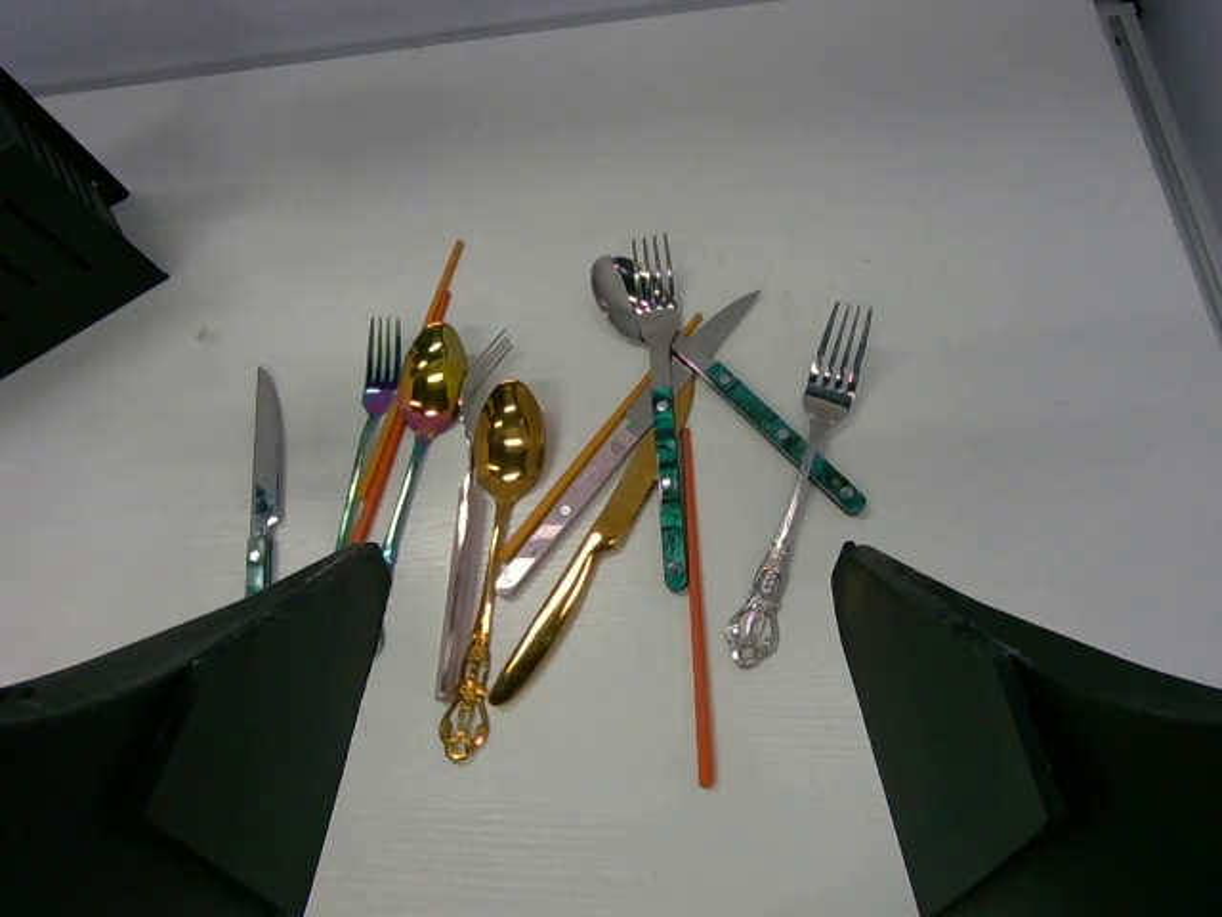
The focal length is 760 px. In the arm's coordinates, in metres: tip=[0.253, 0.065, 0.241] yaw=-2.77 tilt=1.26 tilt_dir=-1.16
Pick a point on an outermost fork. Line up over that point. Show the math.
Outermost fork: pixel (825, 392)
Going straight down, the gripper lands at: (678, 689)
Error right in the picture ≈ 0.087 m
Error up in the picture ≈ 0.154 m
Picture right, in the arm's axes = (cos(yaw), sin(yaw)) = (cos(-2.77), sin(-2.77)) = (-0.932, -0.363)
Picture up, in the arm's axes = (-sin(yaw), cos(yaw)) = (0.363, -0.932)
Move = error right · picture right + error up · picture up = 0.087 · (-0.932, -0.363) + 0.154 · (0.363, -0.932) = (-0.025, -0.175) m
New position = tip + move = (0.253, 0.065) + (-0.025, -0.175) = (0.228, -0.110) m
Distance to move = √((-0.025)² + (-0.175)²) = 0.177 m
Lined up before the move (within 0.02 m)? 0.177 ≥ 0.02, so no
